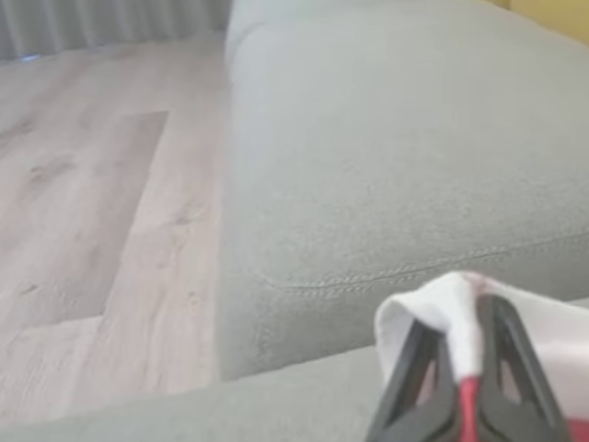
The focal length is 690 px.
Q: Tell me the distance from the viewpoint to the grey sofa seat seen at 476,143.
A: Approx. 621 mm.
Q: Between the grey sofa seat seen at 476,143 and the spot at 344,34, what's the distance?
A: Approx. 562 mm.
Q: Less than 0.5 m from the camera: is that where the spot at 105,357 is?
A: No.
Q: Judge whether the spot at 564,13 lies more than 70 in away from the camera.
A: No.
